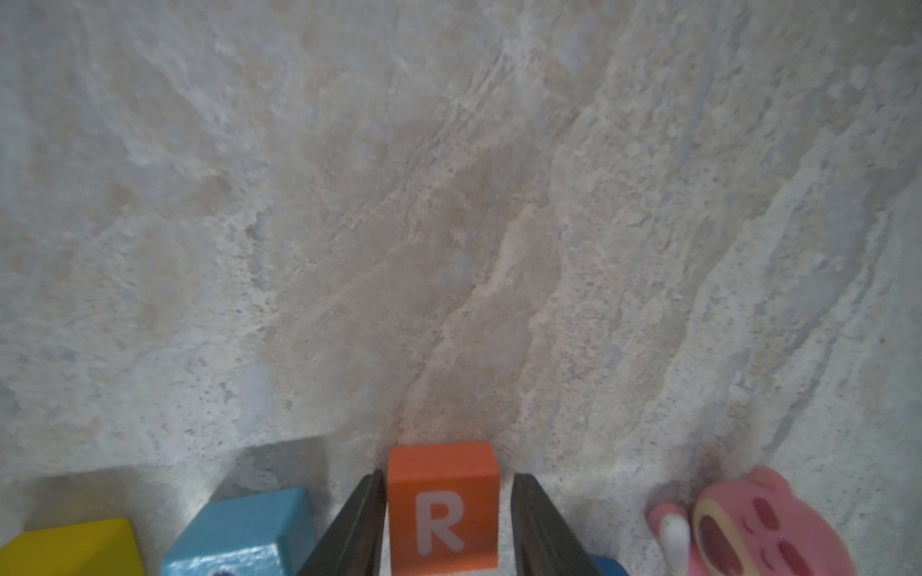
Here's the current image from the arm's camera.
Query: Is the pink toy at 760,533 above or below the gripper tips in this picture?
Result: below
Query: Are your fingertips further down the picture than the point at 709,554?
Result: no
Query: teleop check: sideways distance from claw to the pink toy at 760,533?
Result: right by 87 mm
